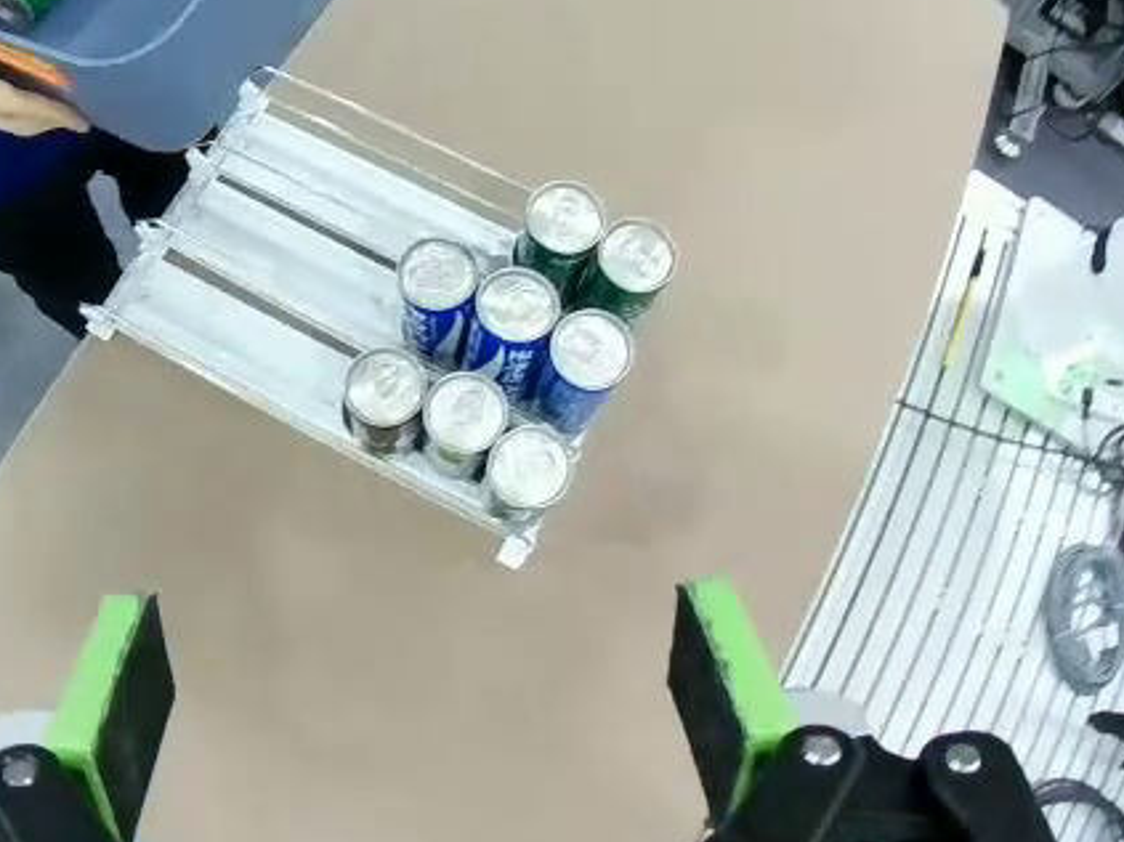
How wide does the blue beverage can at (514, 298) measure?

44 millimetres or so.

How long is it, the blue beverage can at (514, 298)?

I'd guess 75 millimetres.

